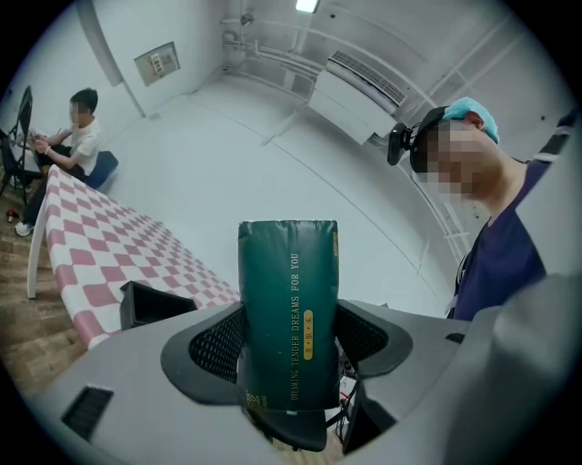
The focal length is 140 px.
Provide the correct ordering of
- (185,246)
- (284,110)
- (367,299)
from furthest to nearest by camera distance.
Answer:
1. (284,110)
2. (367,299)
3. (185,246)

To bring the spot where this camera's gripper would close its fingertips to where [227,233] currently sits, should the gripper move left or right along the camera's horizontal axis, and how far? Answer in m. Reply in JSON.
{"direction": "left", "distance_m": 0.540}

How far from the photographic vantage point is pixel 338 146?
154.5 cm

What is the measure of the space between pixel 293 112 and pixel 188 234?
6.553 ft

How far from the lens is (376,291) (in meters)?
1.268

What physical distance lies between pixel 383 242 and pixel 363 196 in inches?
22.52

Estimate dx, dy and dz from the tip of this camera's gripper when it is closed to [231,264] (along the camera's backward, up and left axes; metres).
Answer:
(-0.957, -0.206, 0.495)

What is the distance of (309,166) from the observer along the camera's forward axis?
1.389 metres

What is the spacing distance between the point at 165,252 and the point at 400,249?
2.250 m

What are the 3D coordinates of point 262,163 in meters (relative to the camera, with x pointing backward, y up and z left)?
(-1.293, 0.721, 0.286)

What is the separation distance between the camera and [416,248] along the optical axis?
4.928 feet

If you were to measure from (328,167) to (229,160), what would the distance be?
107.2 centimetres

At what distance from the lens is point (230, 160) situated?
1.236m

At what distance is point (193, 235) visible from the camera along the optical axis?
1.041 m

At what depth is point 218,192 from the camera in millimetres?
1152

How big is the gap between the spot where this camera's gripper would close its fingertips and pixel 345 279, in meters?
1.291

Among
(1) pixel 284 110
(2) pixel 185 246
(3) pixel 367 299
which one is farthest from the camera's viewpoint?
(1) pixel 284 110

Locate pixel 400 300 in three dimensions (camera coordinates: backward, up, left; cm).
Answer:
(-131.4, -82.0, -134.8)

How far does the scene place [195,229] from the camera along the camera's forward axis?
3.459 ft

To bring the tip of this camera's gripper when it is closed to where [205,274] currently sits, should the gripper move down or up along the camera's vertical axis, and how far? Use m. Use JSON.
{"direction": "down", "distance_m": 0.236}

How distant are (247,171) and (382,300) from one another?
6.483ft

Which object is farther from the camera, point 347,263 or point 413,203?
point 413,203

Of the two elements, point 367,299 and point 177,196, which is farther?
point 367,299

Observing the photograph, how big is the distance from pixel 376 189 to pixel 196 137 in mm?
2245

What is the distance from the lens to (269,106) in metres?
1.489

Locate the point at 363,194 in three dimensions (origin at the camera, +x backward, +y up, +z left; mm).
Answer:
(-1454, 451, -847)

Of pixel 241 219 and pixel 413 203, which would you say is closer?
pixel 241 219
